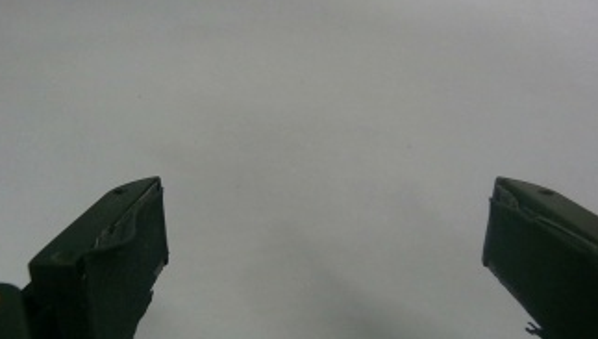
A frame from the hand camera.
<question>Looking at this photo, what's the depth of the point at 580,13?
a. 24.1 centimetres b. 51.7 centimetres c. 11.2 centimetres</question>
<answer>a</answer>
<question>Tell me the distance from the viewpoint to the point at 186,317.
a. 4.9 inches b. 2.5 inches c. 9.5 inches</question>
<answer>a</answer>
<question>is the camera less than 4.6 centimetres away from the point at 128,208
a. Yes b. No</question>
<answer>b</answer>
